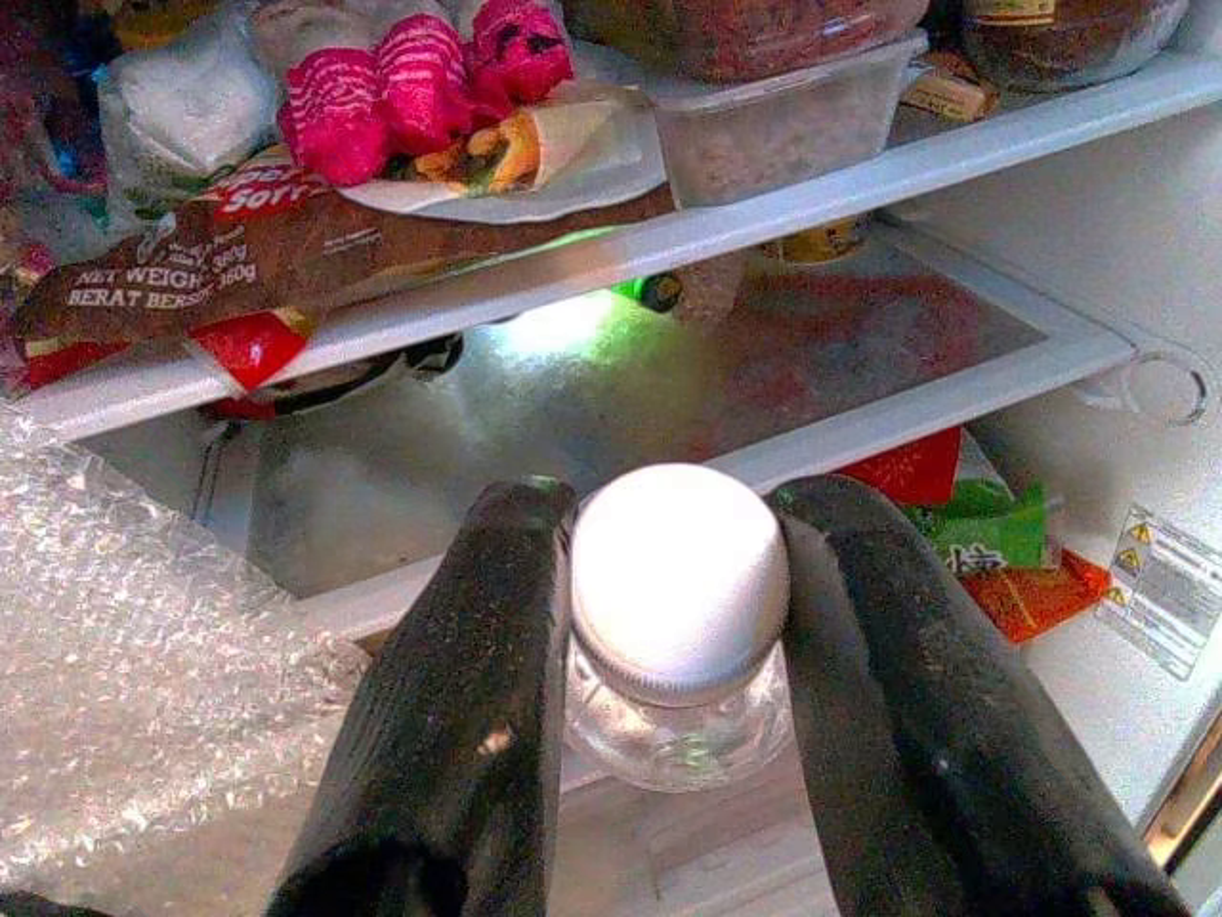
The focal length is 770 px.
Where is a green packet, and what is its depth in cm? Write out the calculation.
Position in the image: (986, 530)
Endpoints: (973, 481), (982, 570)
Apparent span = √((982 - 973)² + (570 - 481)²) = 89 px
Actual span ≈ 5.8 cm
Distance = focal length · actual span / apparent span = 770 · 5.8 / 89 = 50.2 cm
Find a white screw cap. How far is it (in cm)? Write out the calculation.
Position in the image: (680, 564)
Endpoints: (680, 465), (680, 705)
Apparent span = 705 - 465 = 240 px
Actual span ≈ 2.8 cm
Distance = focal length · actual span / apparent span = 770 · 2.8 / 240 = 9.0 cm
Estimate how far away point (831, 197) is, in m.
0.30
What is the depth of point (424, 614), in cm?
6.9
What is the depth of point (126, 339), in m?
0.26
